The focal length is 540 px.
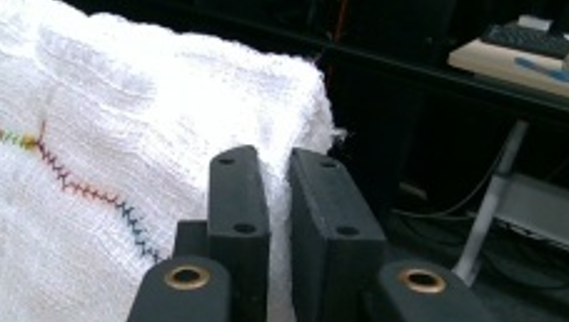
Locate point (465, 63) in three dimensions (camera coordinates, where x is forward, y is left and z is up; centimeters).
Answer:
(108.9, -34.4, 18.7)

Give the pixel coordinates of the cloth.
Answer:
(63,141)

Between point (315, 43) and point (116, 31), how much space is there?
3.028ft

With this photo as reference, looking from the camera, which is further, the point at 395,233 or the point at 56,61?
the point at 395,233

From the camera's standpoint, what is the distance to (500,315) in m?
1.582

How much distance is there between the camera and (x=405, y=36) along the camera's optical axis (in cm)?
148.6

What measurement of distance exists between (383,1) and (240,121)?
1.462 m

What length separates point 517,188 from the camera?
60.11 inches

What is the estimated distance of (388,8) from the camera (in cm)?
150.7

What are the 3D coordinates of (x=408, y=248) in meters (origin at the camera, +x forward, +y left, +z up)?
(1.817, -0.398, -0.287)

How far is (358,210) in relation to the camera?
84mm

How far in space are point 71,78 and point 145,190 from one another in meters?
0.042

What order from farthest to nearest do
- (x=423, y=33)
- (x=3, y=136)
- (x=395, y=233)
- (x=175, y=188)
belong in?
(x=395, y=233) → (x=423, y=33) → (x=3, y=136) → (x=175, y=188)

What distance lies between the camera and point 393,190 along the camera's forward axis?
1.576 m

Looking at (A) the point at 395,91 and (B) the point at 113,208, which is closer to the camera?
(B) the point at 113,208

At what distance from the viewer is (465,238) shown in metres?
1.923

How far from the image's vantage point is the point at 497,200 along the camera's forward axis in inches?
59.84

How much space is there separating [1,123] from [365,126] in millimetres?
1606
